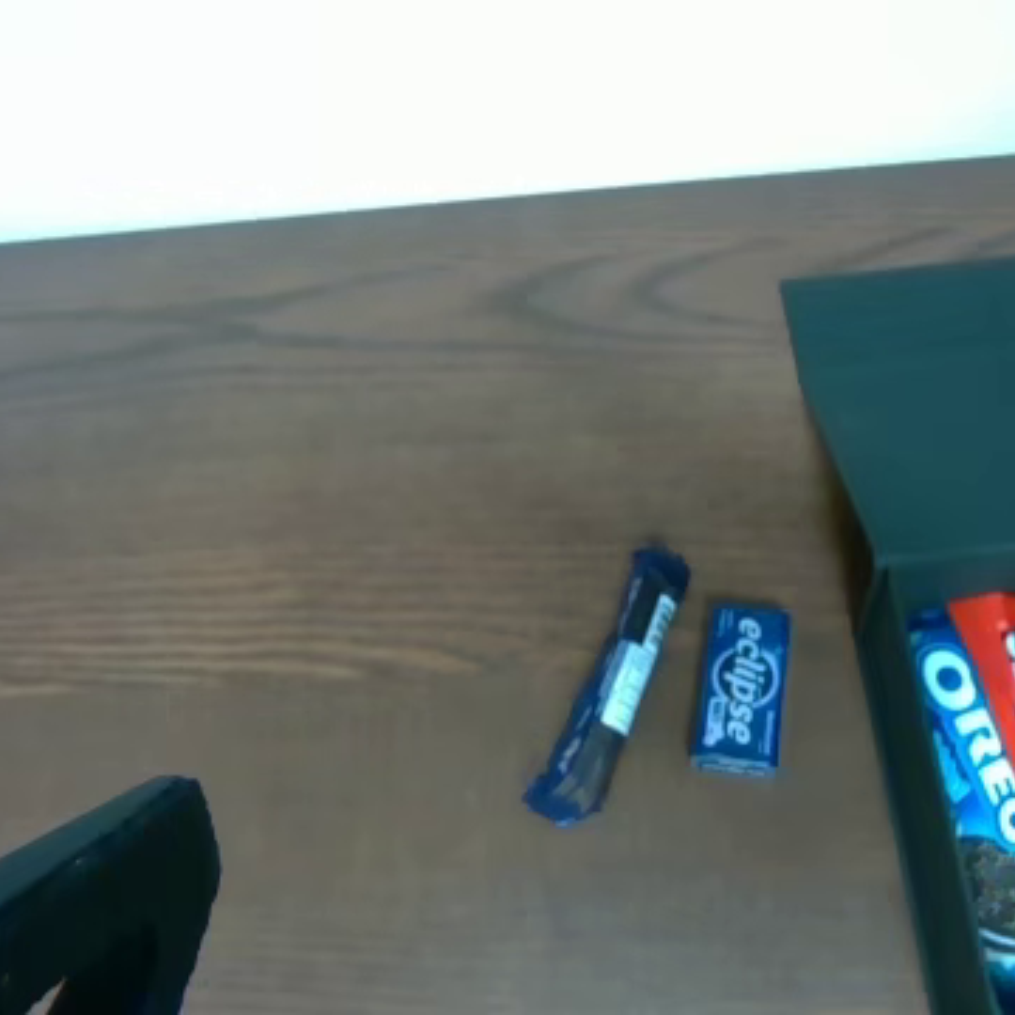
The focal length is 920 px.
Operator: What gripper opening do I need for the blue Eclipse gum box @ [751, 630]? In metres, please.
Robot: roughly 0.038 m
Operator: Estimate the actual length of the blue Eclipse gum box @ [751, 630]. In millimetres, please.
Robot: roughly 79 mm
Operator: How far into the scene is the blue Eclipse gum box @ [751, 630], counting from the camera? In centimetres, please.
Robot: roughly 44.5 cm
